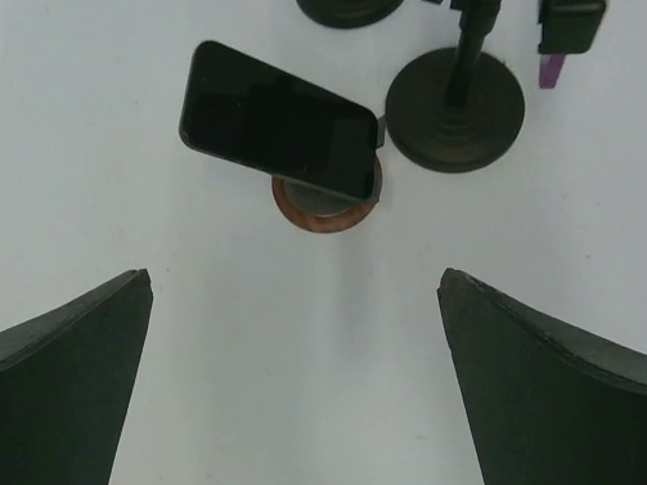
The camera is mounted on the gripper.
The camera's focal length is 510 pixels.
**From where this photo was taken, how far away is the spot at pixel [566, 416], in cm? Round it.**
8 cm

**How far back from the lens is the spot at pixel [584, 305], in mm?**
380 mm

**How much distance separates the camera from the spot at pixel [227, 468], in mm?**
388 mm

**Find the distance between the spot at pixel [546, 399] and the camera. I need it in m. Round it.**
0.09 m

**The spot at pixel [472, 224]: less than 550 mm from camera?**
yes

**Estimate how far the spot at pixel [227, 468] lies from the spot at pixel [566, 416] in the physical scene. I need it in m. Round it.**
0.36 m

